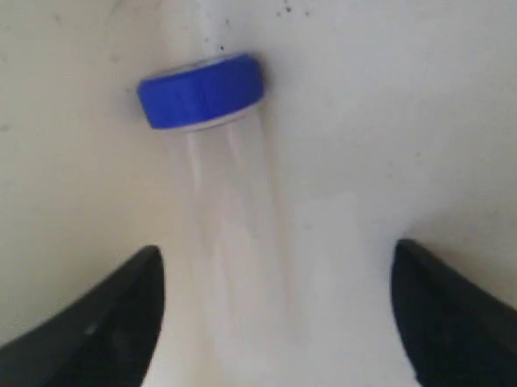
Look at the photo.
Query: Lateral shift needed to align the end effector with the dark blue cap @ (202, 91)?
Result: left: 1.7 cm
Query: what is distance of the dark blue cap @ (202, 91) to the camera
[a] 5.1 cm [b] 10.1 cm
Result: [b] 10.1 cm
